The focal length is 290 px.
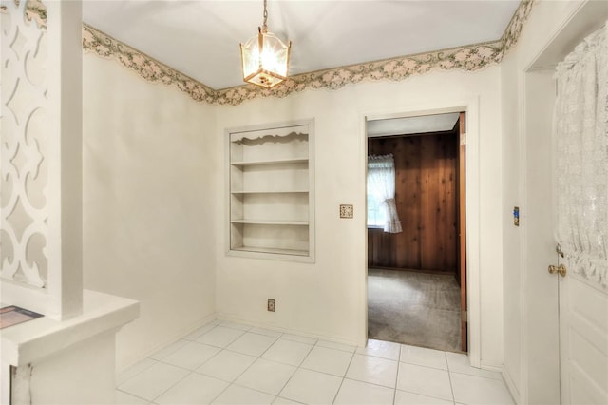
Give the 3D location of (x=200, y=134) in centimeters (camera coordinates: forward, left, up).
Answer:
(303, 109, 72)

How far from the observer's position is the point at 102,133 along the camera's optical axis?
212cm

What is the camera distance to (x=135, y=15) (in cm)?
194

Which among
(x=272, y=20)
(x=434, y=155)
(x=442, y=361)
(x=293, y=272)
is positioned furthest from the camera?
(x=434, y=155)

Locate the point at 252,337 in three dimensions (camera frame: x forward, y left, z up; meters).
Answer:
(2.79, 0.50, -1.32)

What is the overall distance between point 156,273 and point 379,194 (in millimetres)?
4121

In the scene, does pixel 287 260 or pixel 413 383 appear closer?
pixel 413 383

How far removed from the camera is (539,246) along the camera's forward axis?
1.68 m

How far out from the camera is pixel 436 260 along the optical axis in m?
5.24

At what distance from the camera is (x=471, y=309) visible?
2.30 m

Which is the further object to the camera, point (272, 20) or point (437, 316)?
point (437, 316)

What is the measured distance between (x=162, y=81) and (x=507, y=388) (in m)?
3.67

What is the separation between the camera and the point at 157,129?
253 cm

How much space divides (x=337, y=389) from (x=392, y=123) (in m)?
3.60

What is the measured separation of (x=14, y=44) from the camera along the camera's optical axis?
2.82 ft

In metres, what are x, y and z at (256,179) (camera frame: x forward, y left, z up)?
(3.32, 0.56, 0.27)

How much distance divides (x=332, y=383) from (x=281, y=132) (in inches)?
89.0

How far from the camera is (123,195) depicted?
7.41 ft

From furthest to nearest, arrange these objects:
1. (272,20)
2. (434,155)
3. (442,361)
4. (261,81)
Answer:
(434,155) > (442,361) > (272,20) > (261,81)

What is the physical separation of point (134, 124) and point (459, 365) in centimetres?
328

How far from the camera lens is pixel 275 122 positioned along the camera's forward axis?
2.95 meters

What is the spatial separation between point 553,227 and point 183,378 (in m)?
2.65
